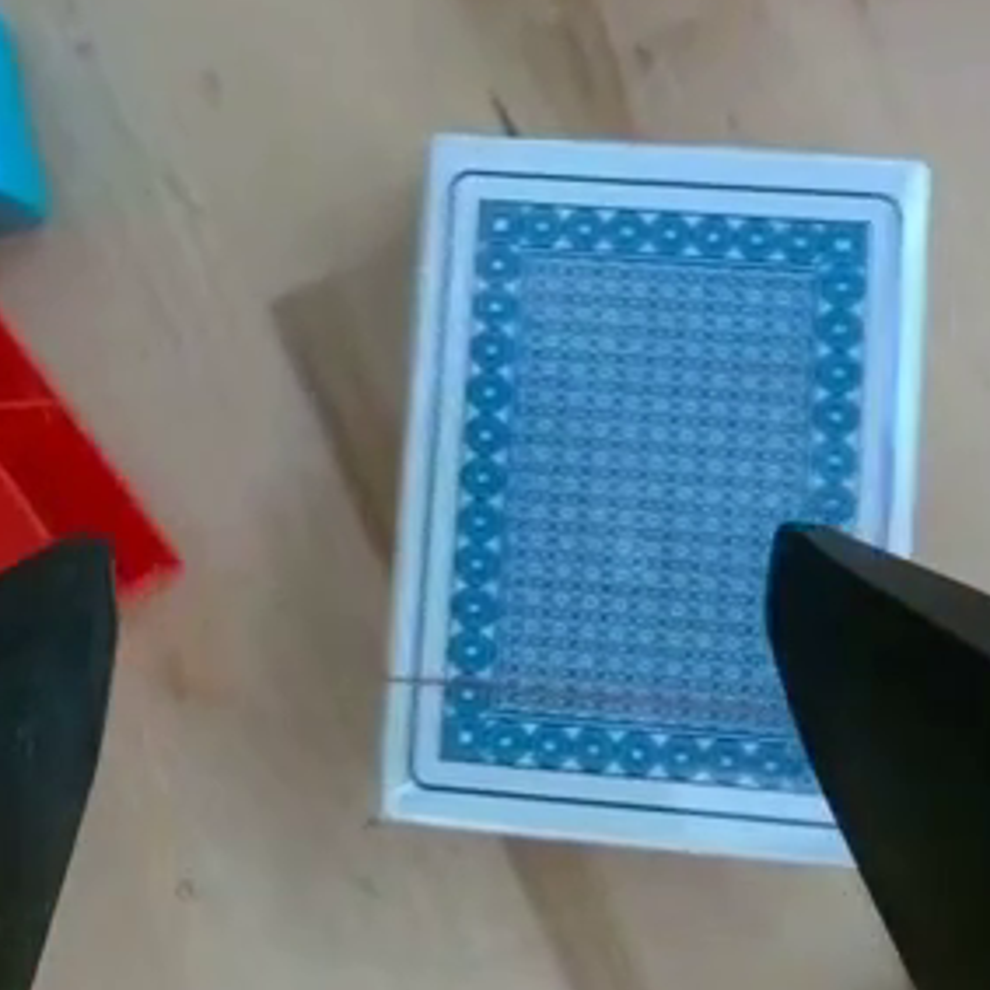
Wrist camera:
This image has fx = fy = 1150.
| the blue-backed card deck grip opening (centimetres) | 7 |
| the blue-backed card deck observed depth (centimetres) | 15 |
